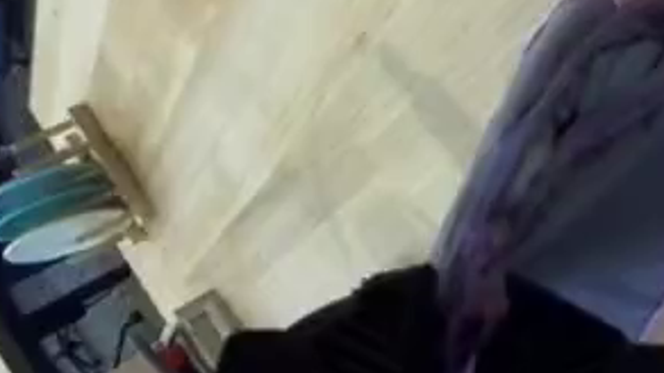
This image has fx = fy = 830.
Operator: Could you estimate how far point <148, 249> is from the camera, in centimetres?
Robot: Somewhere near 88cm.
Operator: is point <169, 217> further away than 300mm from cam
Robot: Yes.
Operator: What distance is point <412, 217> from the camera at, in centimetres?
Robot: Roughly 44cm from the viewpoint.
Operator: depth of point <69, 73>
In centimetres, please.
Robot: 81cm, roughly.
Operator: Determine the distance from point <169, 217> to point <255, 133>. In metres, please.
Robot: My estimate is 0.25m.
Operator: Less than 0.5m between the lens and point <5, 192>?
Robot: No.
